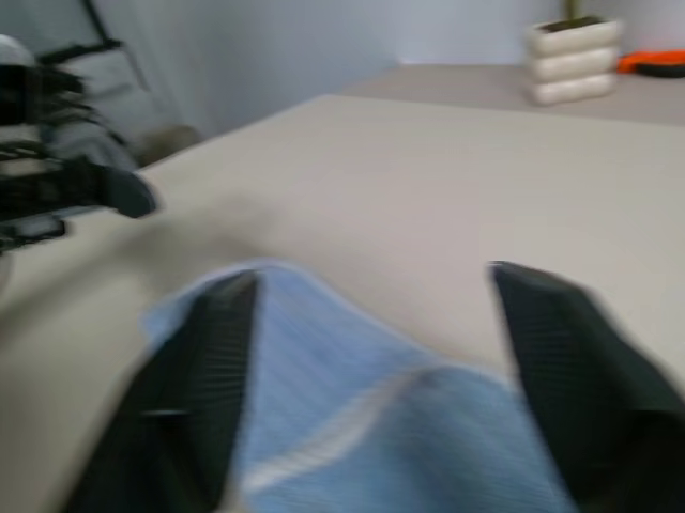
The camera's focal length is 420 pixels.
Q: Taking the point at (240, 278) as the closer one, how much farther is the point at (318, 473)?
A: Approx. 8.3 cm.
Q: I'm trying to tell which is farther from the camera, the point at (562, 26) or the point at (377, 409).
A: The point at (562, 26).
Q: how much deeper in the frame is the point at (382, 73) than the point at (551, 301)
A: Approx. 73.3 cm.
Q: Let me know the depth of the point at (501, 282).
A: Approx. 9.8 cm.
